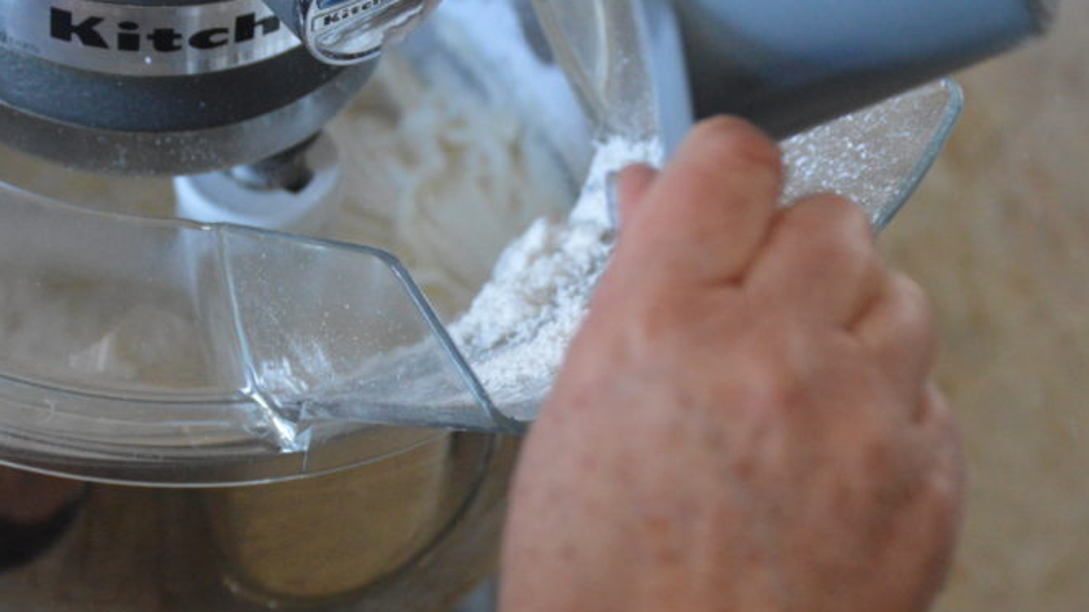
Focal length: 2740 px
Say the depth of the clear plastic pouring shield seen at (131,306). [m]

0.600 metres

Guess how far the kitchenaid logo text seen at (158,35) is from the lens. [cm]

56.0 centimetres

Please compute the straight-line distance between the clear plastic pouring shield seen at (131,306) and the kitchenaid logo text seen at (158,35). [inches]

2.7 inches

